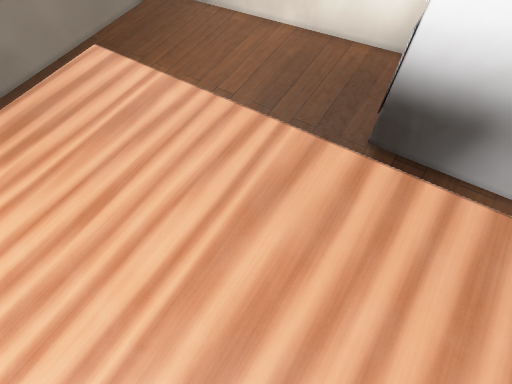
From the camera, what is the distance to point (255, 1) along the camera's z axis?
1.863m

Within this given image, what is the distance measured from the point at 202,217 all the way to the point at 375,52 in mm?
1810

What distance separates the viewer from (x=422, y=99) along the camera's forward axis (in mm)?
944

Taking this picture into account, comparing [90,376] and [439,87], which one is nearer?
[90,376]

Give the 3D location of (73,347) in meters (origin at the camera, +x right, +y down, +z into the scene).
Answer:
(-0.166, 0.141, 0.228)

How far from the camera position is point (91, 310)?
242 millimetres

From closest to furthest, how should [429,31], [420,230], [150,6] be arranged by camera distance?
[420,230]
[429,31]
[150,6]

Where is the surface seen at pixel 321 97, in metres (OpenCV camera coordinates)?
(0.381, -0.550, 1.460)

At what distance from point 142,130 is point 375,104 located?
1385mm

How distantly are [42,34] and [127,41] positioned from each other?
555mm

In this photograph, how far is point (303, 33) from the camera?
1.780 metres

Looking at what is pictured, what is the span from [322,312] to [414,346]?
2.92 inches

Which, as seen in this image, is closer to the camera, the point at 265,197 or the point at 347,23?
the point at 265,197

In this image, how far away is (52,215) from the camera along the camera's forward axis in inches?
11.75

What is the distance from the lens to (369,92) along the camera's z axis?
144.0cm

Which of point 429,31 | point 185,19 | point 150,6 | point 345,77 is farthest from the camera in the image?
point 150,6

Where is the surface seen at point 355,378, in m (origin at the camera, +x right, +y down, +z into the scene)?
(0.078, 0.146, 0.197)

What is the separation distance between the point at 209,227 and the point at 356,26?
185.7cm

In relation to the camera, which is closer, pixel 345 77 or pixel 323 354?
pixel 323 354

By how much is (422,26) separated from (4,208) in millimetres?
1085

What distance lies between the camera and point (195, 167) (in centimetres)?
31.1

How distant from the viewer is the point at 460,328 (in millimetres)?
205

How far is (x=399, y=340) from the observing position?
0.206m
